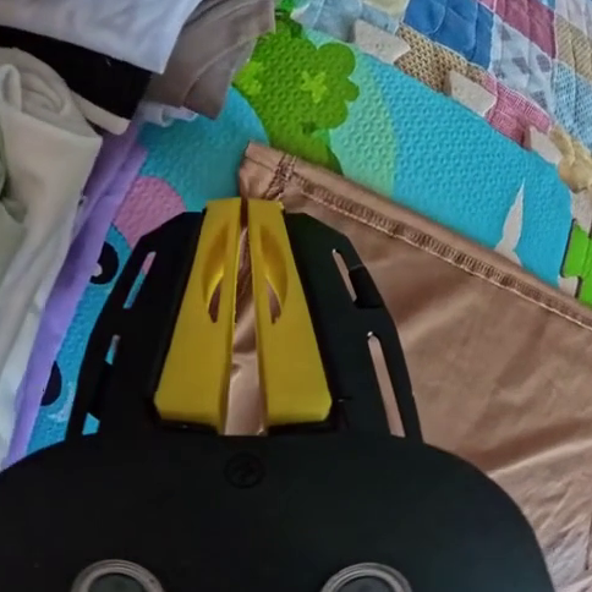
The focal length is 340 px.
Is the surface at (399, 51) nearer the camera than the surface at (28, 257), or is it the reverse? That's the surface at (28, 257).
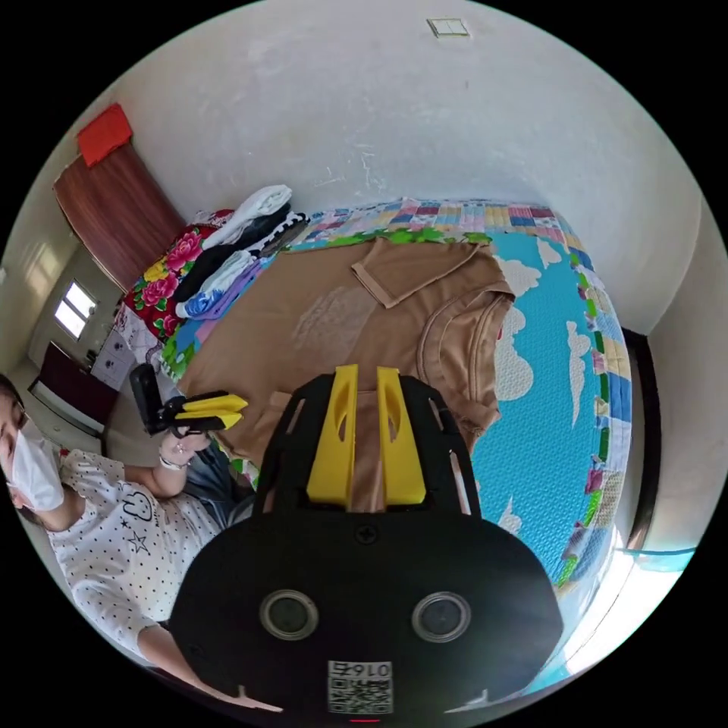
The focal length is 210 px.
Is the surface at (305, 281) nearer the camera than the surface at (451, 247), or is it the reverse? That's the surface at (451, 247).
